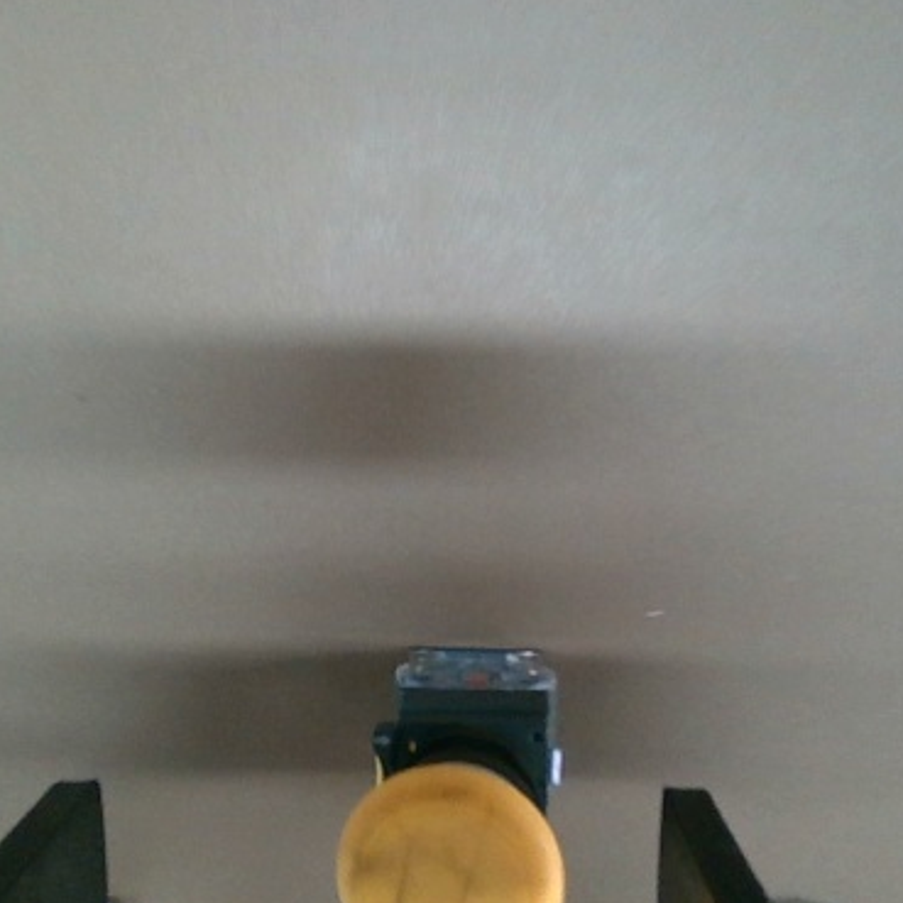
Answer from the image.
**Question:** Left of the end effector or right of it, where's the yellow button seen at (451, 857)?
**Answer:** My answer: right.

